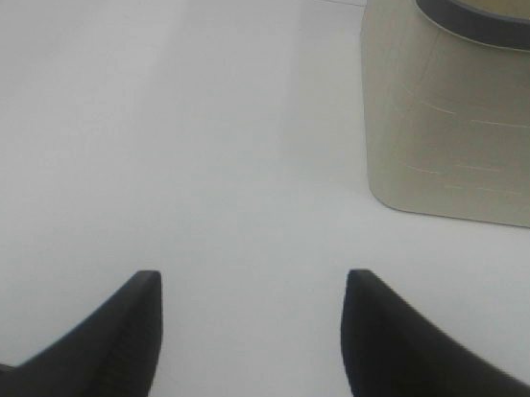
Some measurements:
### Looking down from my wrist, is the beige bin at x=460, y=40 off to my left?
No.

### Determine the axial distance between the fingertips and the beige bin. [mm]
206 millimeters.

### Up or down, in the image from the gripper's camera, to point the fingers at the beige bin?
Up.

